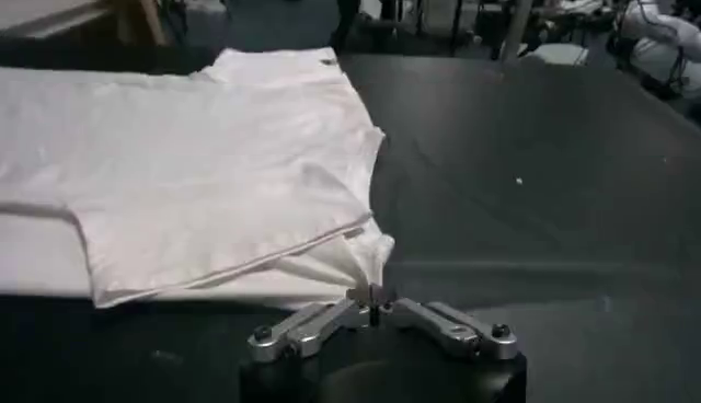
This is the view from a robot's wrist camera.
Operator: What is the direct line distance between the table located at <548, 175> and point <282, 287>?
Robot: About 265 mm.
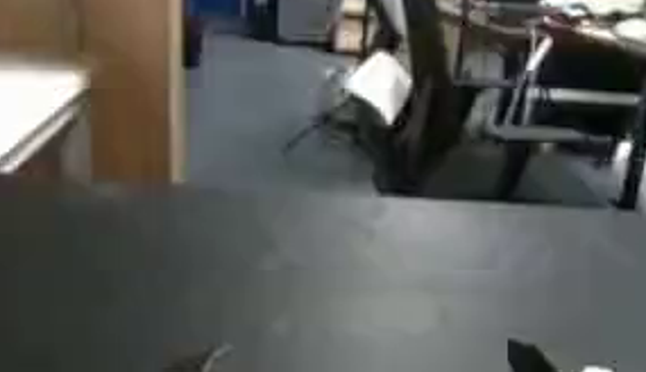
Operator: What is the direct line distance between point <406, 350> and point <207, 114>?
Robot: About 3679 mm.
